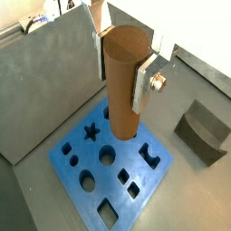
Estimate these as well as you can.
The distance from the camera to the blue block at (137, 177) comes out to 13.3 inches.
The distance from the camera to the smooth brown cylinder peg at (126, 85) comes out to 4.9 inches.
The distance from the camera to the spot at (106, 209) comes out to 13.8 inches.
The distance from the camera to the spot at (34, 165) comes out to 15.5 inches.
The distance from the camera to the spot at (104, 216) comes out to 13.5 inches.
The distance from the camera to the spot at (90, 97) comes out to 19.8 inches.
